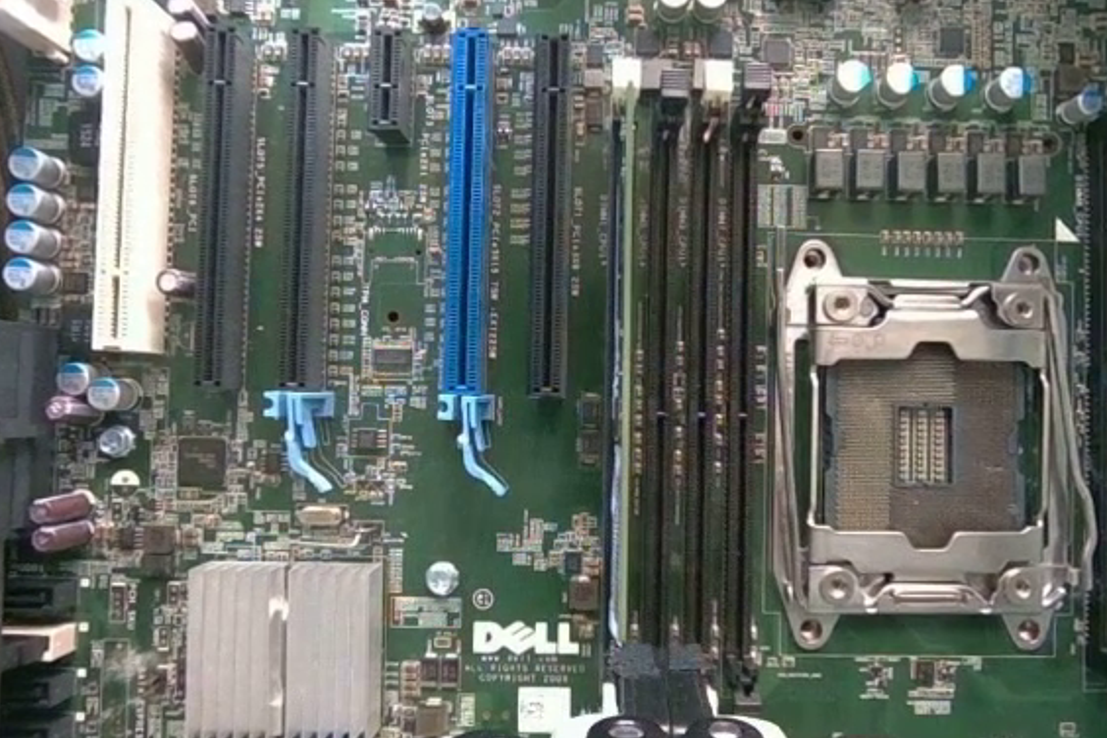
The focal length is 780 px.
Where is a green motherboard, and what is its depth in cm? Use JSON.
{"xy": [509, 638], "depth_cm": 19.7}
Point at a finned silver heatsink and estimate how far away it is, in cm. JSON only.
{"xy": [285, 652], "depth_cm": 18.8}
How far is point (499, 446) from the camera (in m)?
0.199
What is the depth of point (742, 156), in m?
0.199
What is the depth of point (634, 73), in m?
0.184
